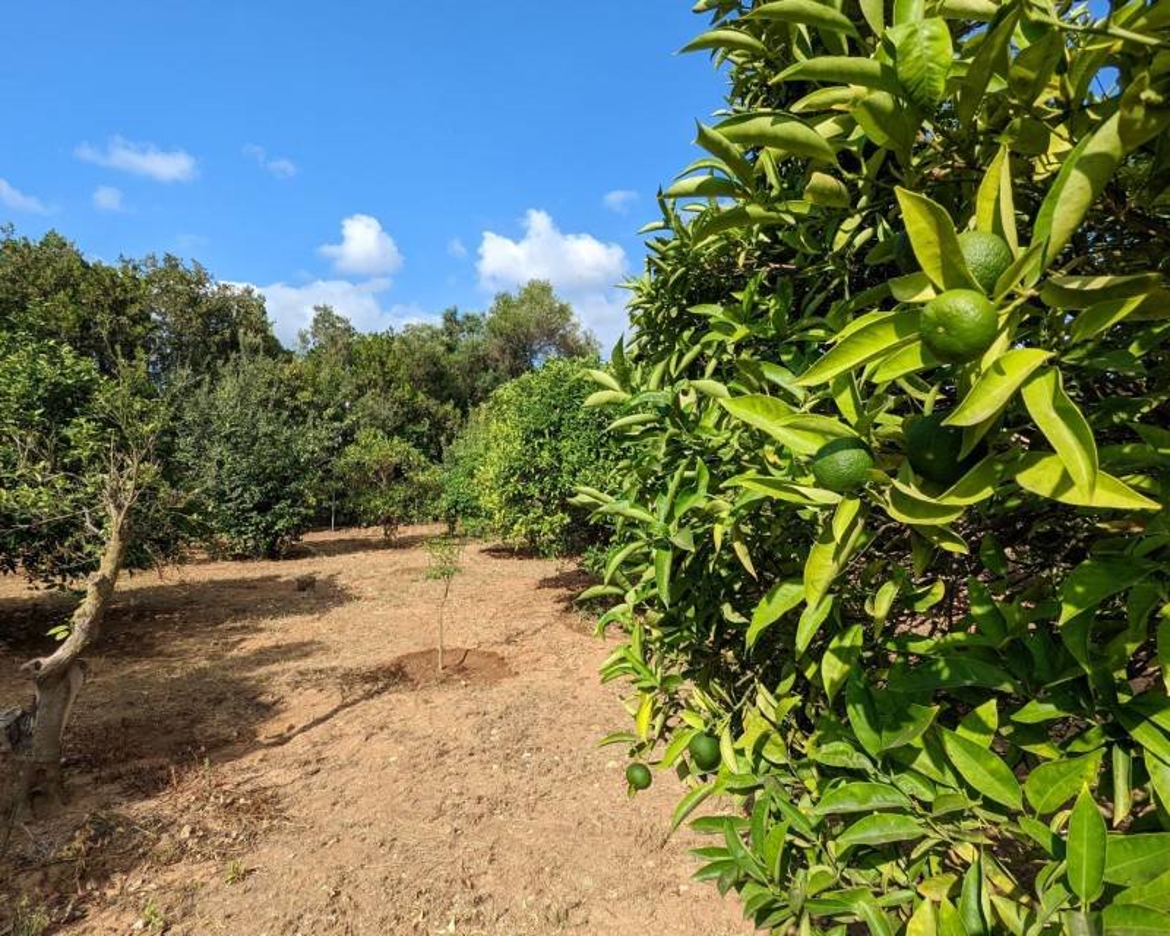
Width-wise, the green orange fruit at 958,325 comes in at 54 mm.
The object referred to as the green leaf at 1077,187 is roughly 119 mm long.
